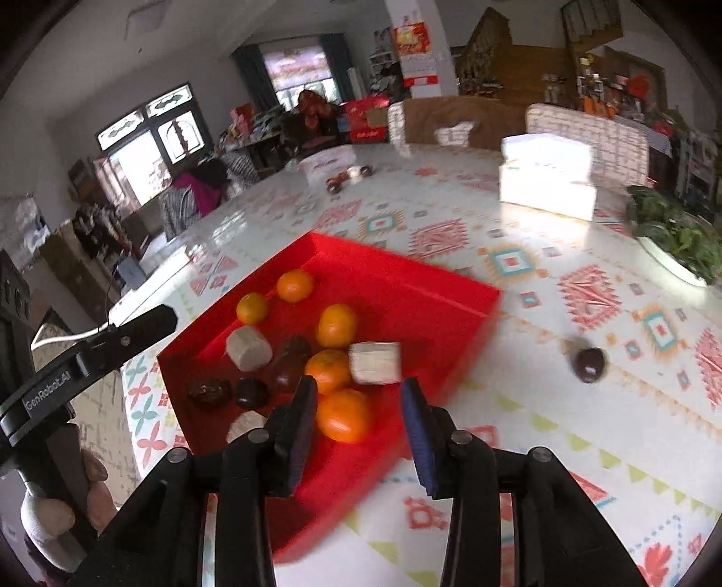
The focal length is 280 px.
Making a collage where they overlap and the real depth order is kept, which of the orange at (344,418) or the tangerine at (294,286) goes in front?
the orange
Where should a highlight box go to cover the white tissue box at (527,184), left or right?
right
